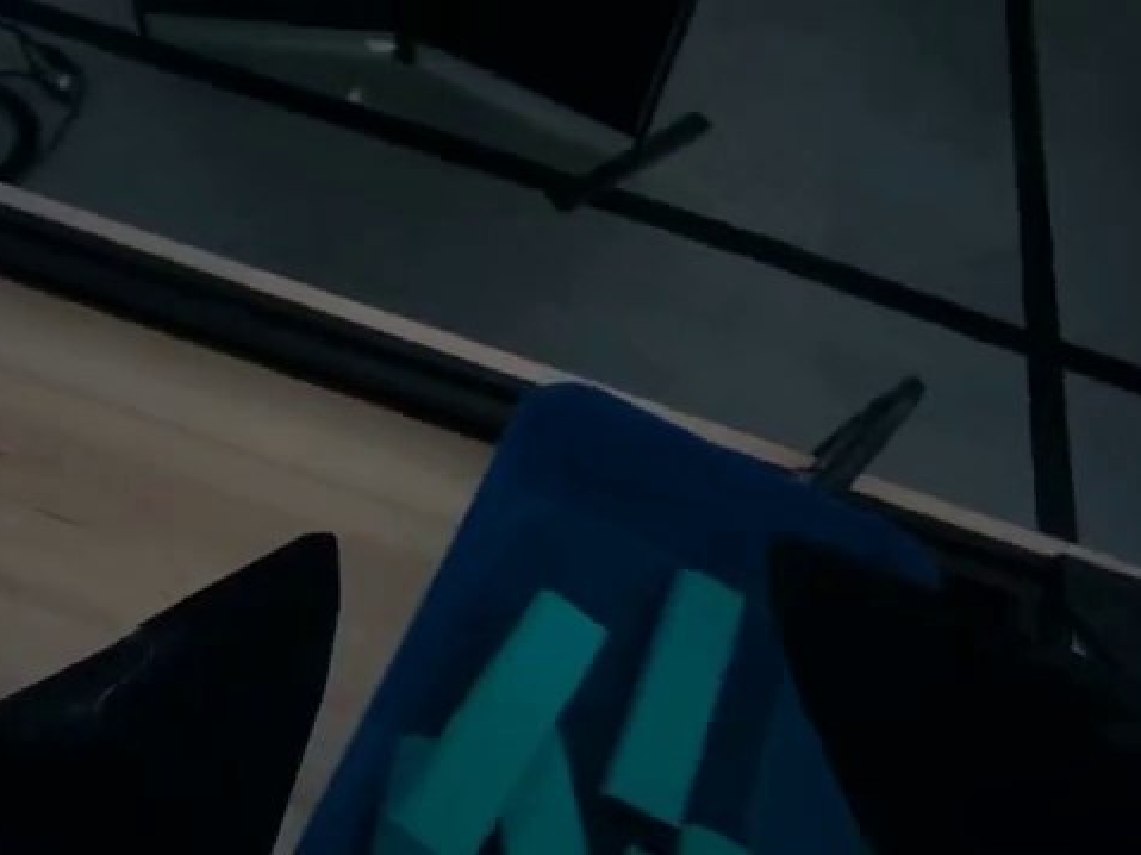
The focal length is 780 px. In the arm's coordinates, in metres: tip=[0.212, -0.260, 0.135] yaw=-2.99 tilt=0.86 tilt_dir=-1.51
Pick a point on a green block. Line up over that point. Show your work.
Green block: pixel (656, 760)
Going straight down, the gripper lands at: (483, 693)
Offset right in the image ≈ 0.054 m
Offset up in the image ≈ -0.013 m
Image right, in the arm's axes = (cos(yaw), sin(yaw)) = (cos(-2.99), sin(-2.99)) = (-0.989, -0.151)
Image up, in the arm's axes = (-sin(yaw), cos(yaw)) = (0.151, -0.989)
Move = offset right * image right + offset up * image up = 0.054 * (-0.989, -0.151) + (-0.013) * (0.151, -0.989) = (-0.055, 0.005) m
Target = tip + move = (0.212, -0.260) + (-0.055, 0.005) = (0.157, -0.255) m
Length of the move = sqrt((-0.055)^2 + 0.005^2) = 0.055 m
Lined up already (within 0.02 m)? 0.055 >= 0.02, so no
